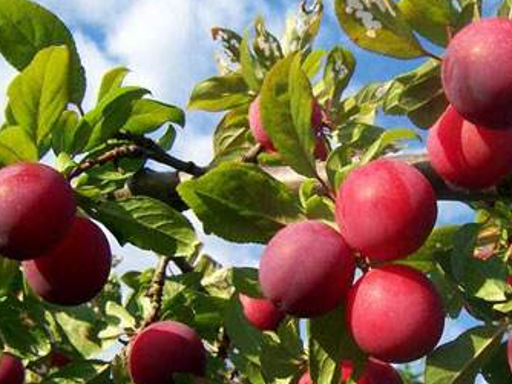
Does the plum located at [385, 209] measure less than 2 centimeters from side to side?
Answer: nope
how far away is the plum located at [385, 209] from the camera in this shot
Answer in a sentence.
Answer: Measured from the camera, the plum located at [385, 209] is 57.7 centimeters away.
